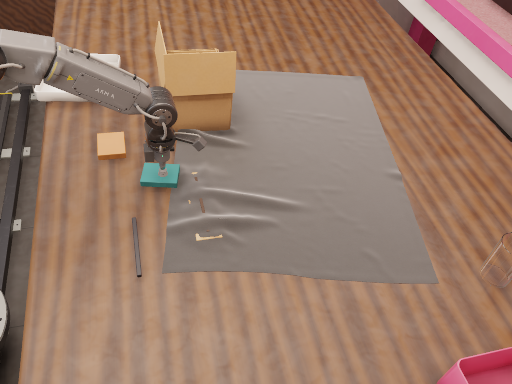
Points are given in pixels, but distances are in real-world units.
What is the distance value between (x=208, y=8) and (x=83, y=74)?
112.9cm

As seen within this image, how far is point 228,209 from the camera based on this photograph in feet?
3.619

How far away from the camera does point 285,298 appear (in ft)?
3.117

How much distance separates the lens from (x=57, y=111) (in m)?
1.299

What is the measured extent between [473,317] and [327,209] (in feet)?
1.306

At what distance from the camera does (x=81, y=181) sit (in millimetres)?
1121

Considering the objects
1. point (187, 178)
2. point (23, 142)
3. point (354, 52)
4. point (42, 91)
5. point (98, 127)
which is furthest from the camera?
point (23, 142)

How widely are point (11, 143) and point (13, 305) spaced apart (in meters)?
0.925

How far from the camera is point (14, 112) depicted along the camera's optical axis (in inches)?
94.07

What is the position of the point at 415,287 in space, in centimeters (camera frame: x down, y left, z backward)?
(21.0, -35.1, -100.3)

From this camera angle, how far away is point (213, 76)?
1161 millimetres

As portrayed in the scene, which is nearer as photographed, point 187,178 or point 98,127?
point 187,178

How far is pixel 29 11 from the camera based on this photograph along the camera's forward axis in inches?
96.32

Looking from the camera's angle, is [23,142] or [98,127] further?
[23,142]

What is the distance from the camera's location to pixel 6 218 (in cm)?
186.0

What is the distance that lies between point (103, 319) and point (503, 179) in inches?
43.78

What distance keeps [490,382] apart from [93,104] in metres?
1.206

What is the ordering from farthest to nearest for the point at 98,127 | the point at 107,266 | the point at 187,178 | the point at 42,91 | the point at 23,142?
the point at 23,142
the point at 42,91
the point at 98,127
the point at 187,178
the point at 107,266

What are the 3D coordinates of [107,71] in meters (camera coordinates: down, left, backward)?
(-0.237, 0.292, -0.896)

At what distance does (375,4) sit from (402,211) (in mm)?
1272

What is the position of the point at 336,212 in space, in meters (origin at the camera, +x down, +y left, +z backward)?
(0.051, -0.200, -1.133)

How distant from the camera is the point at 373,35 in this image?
1.834m

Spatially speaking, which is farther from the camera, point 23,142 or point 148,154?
point 23,142
